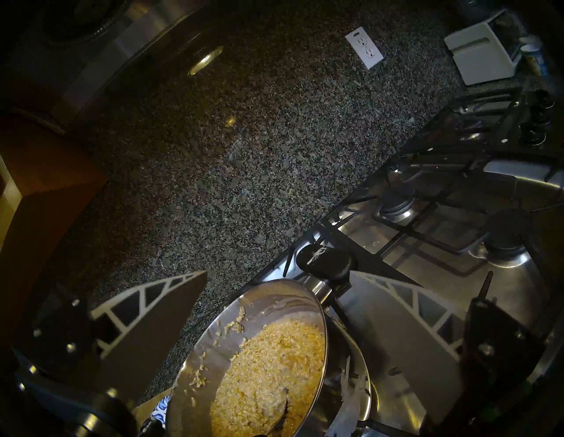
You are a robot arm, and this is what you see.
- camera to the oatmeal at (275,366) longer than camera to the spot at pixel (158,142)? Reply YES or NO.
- NO
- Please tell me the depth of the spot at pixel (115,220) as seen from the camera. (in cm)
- Close to 51.5 cm.
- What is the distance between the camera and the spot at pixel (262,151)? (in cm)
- I'd estimate 54.6 cm.
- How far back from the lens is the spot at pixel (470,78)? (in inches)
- It's about 21.8 in away.
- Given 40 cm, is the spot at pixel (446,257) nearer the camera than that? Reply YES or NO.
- YES
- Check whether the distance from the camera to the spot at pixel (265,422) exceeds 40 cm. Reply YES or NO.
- NO
